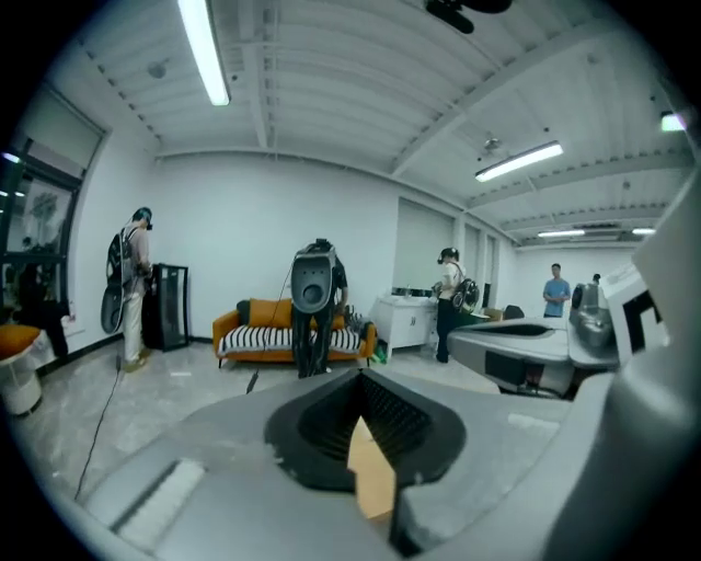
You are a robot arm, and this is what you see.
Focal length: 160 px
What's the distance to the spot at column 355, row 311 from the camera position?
2.42m
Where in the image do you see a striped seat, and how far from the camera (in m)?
column 257, row 333, 1.54m
